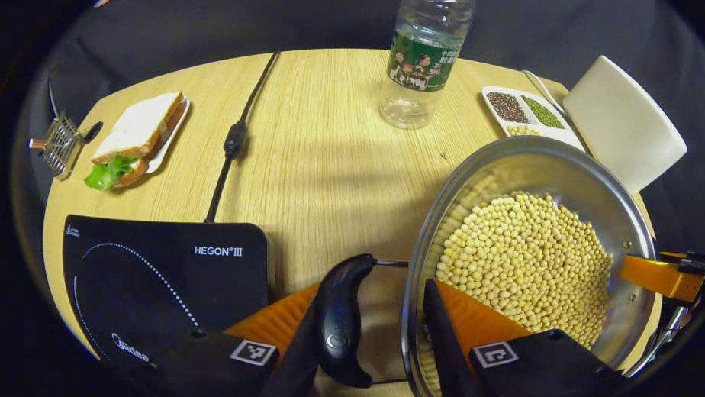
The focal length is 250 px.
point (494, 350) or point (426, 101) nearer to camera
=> point (494, 350)
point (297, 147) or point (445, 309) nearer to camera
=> point (445, 309)
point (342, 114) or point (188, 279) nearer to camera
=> point (188, 279)
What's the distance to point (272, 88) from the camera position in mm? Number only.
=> 276
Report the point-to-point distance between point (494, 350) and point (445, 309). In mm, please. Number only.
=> 44
